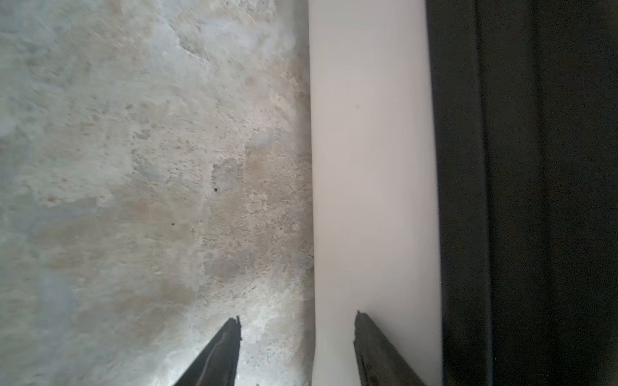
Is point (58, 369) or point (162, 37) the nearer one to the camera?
point (58, 369)

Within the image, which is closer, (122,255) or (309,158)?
(122,255)

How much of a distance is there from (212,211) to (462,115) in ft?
0.38

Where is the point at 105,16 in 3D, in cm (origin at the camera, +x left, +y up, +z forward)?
(9.0, 7.3, 9.5)

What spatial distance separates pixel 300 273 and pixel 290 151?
77 mm

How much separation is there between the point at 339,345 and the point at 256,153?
11.1 cm

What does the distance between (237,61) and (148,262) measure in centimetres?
11.3

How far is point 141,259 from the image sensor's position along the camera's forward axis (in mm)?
94

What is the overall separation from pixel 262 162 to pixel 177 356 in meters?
0.10

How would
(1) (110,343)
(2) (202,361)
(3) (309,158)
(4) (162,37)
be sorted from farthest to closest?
(3) (309,158) > (4) (162,37) > (1) (110,343) > (2) (202,361)

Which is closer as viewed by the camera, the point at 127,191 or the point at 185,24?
the point at 127,191

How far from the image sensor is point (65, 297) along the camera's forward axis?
7.8 centimetres

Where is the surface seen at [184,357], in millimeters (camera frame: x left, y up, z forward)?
(60, -75, 99)

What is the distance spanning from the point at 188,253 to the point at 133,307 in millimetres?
29

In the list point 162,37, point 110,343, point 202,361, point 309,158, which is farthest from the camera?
point 309,158

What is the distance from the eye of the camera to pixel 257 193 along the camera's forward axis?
0.13 metres

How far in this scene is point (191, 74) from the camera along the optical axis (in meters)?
0.12

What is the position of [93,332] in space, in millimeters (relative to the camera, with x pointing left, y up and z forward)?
(88, -53, 82)

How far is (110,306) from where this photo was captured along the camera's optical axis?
3.38 inches

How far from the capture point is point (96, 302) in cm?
8.3

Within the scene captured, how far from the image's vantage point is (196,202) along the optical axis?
0.11m

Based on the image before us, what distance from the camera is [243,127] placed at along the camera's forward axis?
5.11 inches

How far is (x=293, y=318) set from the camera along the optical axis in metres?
0.14
